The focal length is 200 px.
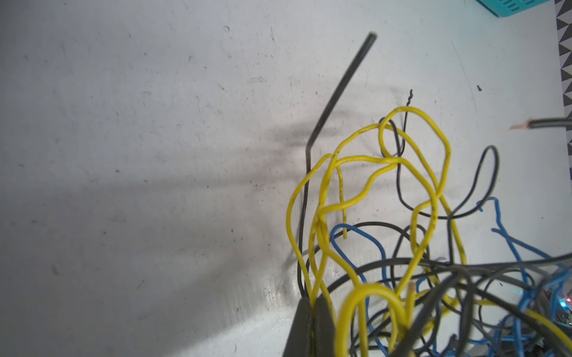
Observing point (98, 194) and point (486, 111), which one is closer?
point (98, 194)

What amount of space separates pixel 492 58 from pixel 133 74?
1.307 ft

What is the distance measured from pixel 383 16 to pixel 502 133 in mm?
235

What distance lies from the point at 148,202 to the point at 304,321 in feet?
0.308

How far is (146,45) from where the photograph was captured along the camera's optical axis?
104 mm

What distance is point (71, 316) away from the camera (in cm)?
8.8

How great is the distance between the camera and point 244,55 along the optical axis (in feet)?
0.415

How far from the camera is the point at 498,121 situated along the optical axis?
0.905ft

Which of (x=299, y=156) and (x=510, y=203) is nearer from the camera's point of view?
(x=299, y=156)

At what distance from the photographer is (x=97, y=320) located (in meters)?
0.092

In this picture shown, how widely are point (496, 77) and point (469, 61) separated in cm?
6.7

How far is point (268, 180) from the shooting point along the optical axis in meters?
0.131

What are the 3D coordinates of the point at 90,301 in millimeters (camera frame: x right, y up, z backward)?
(-100, -46, -91)

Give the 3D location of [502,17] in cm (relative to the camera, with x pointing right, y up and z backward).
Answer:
(26.6, 22.9, -27.5)

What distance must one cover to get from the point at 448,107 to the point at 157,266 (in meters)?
0.296

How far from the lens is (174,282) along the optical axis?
0.347 feet

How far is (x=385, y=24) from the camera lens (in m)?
0.185

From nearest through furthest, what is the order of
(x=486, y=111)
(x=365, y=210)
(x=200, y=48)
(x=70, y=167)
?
(x=70, y=167), (x=200, y=48), (x=365, y=210), (x=486, y=111)

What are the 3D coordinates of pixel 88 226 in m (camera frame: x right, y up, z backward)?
(-0.100, -0.014, -0.092)

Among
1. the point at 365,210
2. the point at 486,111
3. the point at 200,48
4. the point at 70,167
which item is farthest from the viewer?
the point at 486,111

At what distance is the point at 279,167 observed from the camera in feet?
0.441

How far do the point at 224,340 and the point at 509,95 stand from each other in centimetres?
44.3

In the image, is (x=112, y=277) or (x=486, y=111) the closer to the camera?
(x=112, y=277)
